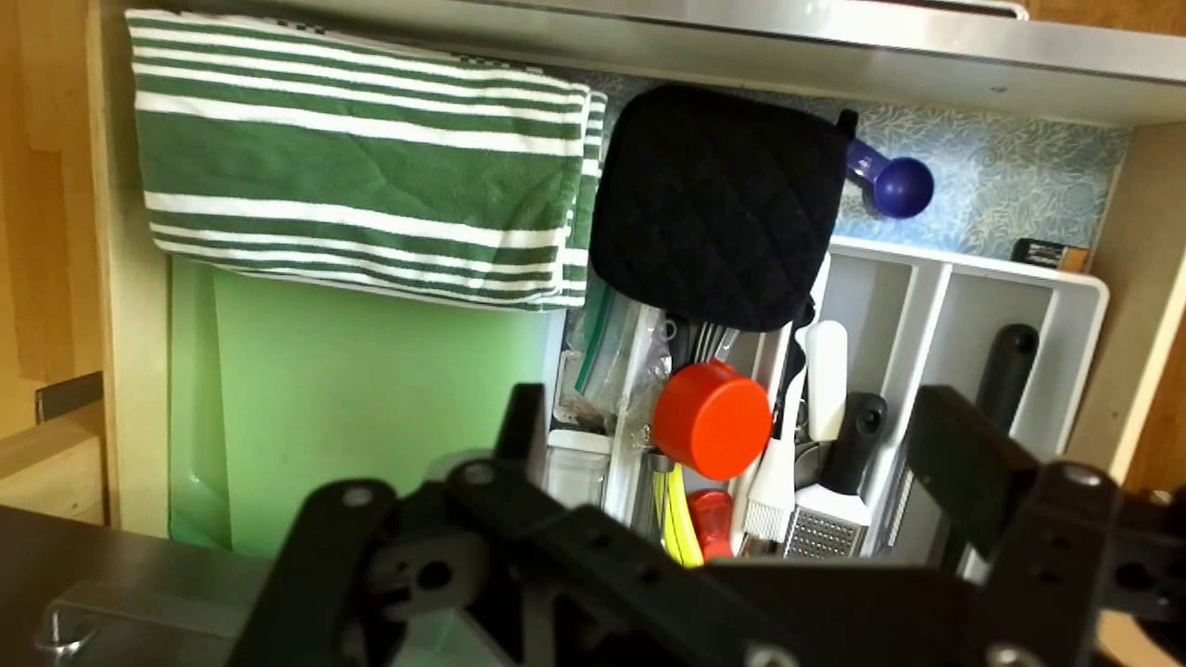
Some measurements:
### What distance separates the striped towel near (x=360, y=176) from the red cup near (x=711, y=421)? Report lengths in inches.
About 12.3 inches.

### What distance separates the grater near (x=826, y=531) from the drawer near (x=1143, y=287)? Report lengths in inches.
About 11.6 inches.

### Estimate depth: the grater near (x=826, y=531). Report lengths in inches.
23.3 inches from the camera.

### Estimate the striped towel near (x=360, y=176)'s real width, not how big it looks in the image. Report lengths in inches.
My estimate is 6.7 inches.

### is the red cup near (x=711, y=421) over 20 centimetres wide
no

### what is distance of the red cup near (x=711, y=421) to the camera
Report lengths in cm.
51.8 centimetres, roughly.

